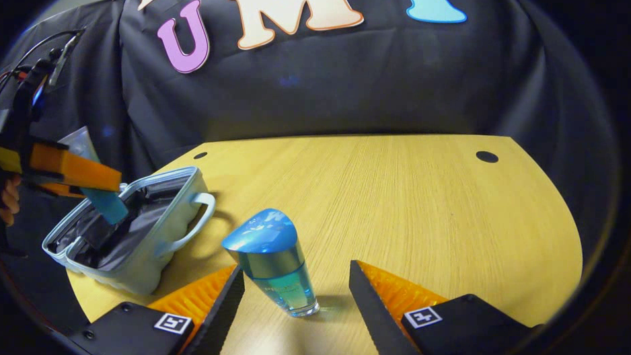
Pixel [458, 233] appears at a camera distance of 0.25 meters.
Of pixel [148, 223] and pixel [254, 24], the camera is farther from pixel [254, 24].
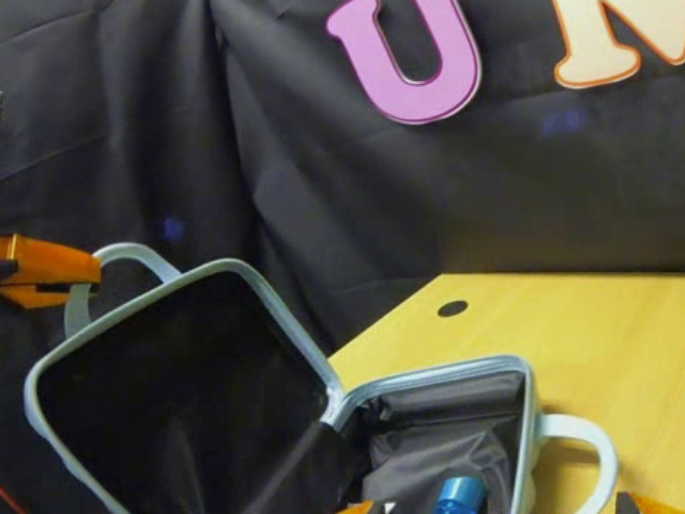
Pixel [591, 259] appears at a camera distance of 0.69 meters.
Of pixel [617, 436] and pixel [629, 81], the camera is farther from pixel [629, 81].
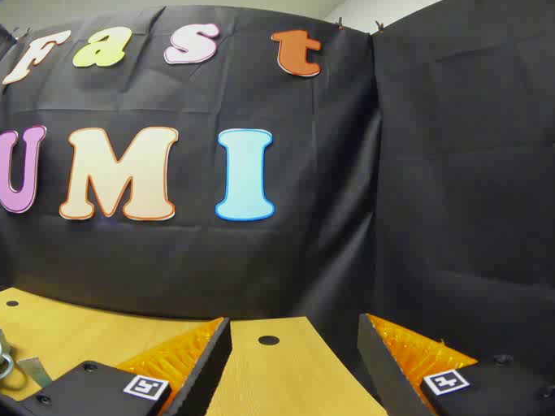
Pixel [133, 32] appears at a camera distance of 0.74 meters.
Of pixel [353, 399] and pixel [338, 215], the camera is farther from pixel [338, 215].
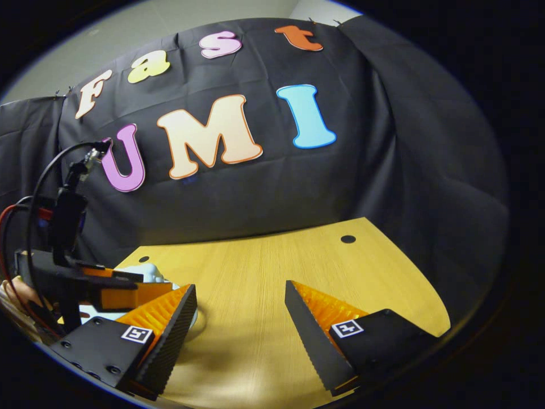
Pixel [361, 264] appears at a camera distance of 0.51 meters.
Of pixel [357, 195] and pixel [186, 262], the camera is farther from pixel [357, 195].
